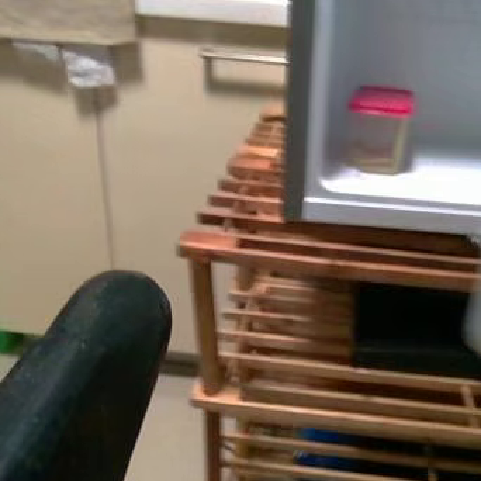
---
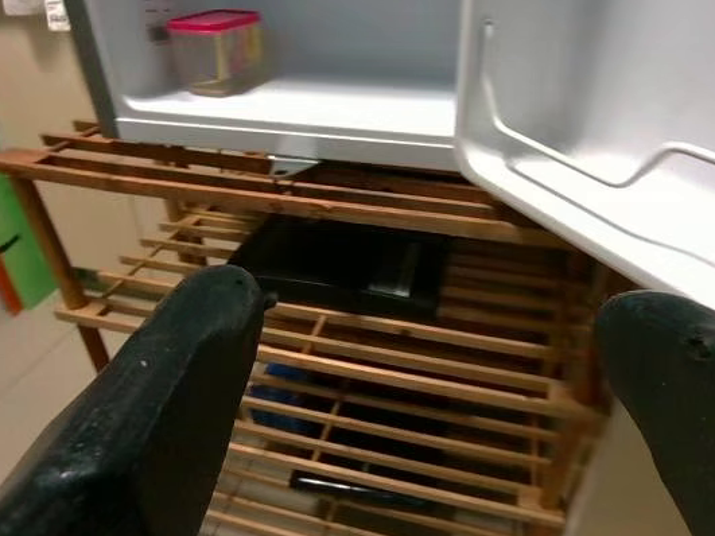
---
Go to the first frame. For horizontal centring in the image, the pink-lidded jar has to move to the left.
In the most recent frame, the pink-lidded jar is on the left.
